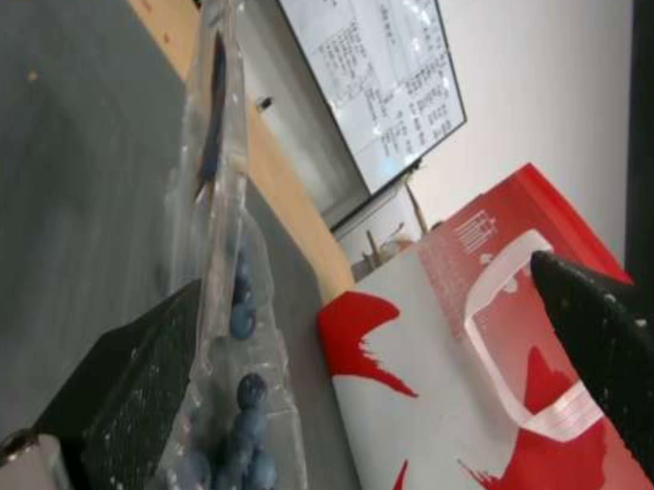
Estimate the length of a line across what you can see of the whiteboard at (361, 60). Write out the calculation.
True size ≈ 89.0 cm
Opposite edges: (317, 81), (441, 23)
Apparent size = sqrt((441 - 317)^2 + (81 - 23)^2) = 137 px
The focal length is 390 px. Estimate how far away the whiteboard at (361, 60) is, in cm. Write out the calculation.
Distance = focal length * true size / apparent size = 390 * 89.0 / 137 = 253.4 cm
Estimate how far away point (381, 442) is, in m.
0.394
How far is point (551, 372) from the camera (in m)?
0.342
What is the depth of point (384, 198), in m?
3.380
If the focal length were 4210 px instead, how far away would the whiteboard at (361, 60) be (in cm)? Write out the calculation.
Distance = focal length * true size / apparent size = 4210 * 89.0 / 137 = 2735.0 cm
